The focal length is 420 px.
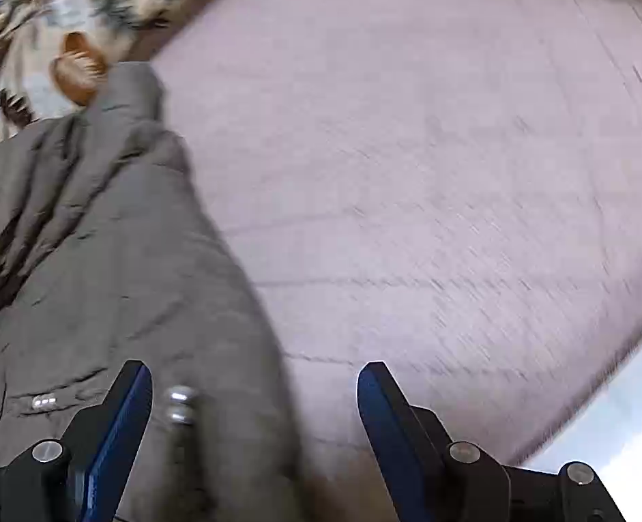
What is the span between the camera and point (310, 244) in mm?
212

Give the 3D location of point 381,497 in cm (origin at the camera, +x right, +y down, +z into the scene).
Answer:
(2.5, 8.7, 13.8)

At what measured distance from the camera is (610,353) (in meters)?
0.121

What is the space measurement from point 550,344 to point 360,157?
138 millimetres

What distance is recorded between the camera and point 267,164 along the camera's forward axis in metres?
0.268

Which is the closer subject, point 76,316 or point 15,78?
point 76,316

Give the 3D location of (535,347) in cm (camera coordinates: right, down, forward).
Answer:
(7.9, 3.1, 13.7)

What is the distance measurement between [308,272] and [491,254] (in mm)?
88

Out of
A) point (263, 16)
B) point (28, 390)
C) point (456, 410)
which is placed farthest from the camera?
point (263, 16)

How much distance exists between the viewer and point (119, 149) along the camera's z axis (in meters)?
0.323

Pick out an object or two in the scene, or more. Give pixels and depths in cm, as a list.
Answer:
- coat (83, 265): 27.3 cm

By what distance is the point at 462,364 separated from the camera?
5.88 inches

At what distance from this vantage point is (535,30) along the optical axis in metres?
0.204

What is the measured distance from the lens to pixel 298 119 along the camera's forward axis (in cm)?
27.6

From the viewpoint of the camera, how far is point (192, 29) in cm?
56.1

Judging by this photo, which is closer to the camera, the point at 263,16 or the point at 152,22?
the point at 263,16

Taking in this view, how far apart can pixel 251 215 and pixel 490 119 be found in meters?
0.148

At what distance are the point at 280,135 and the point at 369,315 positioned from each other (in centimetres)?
15.4
